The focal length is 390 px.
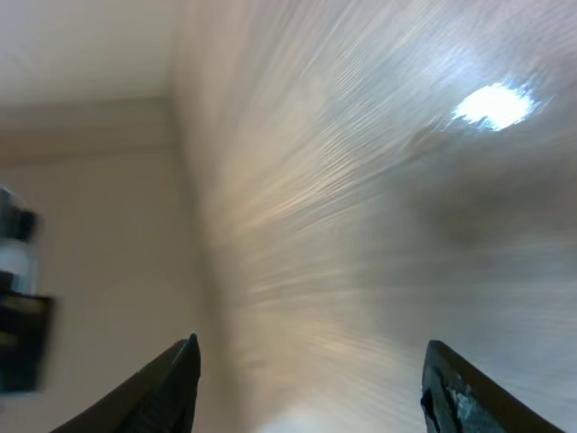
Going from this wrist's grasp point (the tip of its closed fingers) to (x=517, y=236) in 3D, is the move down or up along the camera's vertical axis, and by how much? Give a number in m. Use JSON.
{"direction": "up", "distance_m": 0.025}

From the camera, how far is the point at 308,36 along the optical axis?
313 millimetres

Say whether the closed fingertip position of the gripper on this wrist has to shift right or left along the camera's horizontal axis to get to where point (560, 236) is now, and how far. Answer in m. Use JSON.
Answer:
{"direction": "right", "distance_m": 0.112}

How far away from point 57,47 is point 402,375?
704mm

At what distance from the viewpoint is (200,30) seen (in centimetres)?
58.1

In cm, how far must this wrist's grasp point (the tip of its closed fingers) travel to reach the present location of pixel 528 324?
14.4

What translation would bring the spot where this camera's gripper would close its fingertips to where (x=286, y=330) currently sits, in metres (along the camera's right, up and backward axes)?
(-0.007, -0.113, -0.413)

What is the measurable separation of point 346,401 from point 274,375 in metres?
0.238

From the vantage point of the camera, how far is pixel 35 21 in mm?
585

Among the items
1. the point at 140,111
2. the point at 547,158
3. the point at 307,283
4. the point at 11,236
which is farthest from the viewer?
the point at 140,111

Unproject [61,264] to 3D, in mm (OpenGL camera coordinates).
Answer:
(-422, -89, -750)

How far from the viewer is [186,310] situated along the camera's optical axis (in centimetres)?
81.0

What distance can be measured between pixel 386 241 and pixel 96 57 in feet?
2.154

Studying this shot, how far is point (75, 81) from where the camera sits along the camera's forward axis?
2.447ft

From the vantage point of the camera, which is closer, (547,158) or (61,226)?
(547,158)

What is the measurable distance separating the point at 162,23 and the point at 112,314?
0.536 meters

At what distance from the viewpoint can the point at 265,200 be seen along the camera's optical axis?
482mm

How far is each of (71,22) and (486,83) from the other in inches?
25.40

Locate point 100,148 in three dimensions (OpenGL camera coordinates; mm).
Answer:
(-378, 137, -806)

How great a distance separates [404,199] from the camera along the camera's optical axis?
24.8cm

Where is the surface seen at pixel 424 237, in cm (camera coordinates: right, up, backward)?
(8.5, -1.3, -23.7)

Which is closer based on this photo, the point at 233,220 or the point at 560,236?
the point at 560,236

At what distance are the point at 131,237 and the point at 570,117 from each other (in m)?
0.781

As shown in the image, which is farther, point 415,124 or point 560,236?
point 415,124

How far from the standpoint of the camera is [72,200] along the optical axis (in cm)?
77.5

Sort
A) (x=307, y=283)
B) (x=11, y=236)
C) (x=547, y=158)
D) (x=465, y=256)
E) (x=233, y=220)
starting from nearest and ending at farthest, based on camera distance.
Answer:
1. (x=547, y=158)
2. (x=465, y=256)
3. (x=11, y=236)
4. (x=307, y=283)
5. (x=233, y=220)

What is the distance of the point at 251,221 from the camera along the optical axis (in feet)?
1.785
